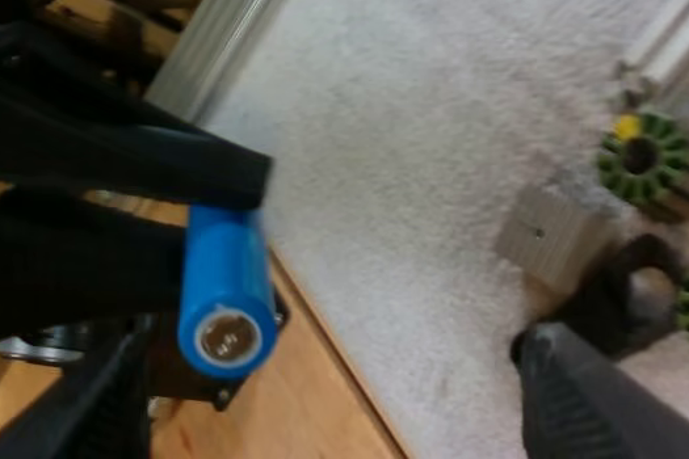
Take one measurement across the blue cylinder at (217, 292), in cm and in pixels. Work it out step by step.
Real size ≈ 1.9 cm
Edge pixels: (182, 289), (271, 297)
Size in the image = √((271 - 182)² + (297 - 289)²) = 89 px
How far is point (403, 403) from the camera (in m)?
0.45
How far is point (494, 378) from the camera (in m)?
0.41
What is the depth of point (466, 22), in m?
0.49
